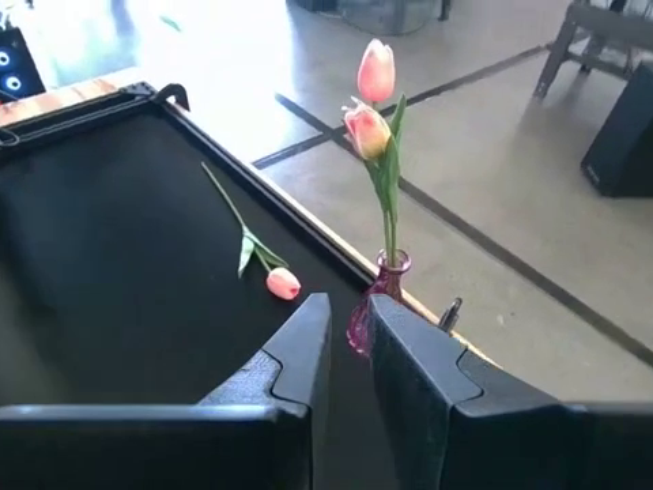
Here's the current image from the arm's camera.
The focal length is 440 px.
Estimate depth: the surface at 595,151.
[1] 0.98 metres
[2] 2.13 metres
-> 2
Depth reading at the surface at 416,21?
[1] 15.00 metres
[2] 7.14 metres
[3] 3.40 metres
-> 3
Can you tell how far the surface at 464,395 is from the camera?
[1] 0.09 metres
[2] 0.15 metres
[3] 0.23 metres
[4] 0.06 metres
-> 4
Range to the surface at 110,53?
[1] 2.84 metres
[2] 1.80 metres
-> 1
